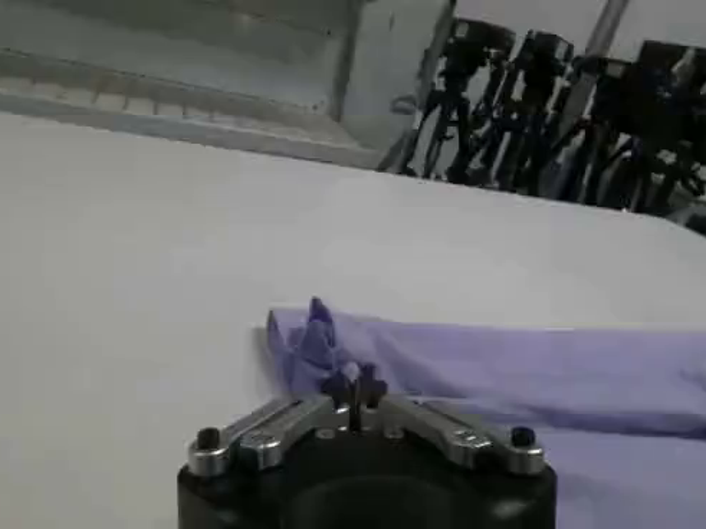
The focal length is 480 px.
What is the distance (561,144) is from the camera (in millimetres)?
1564

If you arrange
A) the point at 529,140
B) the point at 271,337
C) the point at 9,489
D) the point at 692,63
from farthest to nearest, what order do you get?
the point at 692,63 > the point at 529,140 > the point at 271,337 > the point at 9,489

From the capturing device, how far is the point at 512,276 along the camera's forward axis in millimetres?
478

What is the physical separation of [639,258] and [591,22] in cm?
156.2

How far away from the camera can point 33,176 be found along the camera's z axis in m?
0.398

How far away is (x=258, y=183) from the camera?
0.530 m

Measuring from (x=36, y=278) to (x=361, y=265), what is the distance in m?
0.242

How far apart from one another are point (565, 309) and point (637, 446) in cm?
18.6

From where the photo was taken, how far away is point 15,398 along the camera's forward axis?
0.196m

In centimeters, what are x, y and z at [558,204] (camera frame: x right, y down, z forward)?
(34.3, -10.0, 82.0)

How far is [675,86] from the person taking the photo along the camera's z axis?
1.335 meters

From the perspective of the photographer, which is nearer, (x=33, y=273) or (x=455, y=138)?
(x=33, y=273)

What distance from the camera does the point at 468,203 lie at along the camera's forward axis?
2.234ft

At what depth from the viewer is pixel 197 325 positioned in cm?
27.7

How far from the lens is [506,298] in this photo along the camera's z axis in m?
0.428

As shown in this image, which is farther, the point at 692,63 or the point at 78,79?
the point at 692,63

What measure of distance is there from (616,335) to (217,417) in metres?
0.326

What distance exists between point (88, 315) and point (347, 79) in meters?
1.208

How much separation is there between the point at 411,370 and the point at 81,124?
33.68 inches

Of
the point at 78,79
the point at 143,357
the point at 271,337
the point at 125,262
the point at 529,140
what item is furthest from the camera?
the point at 529,140

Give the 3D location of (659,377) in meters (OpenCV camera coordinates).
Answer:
(0.217, 0.080, 0.348)

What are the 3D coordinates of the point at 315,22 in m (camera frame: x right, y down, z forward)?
(-0.102, -0.646, 1.265)

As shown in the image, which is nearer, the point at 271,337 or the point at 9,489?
the point at 9,489
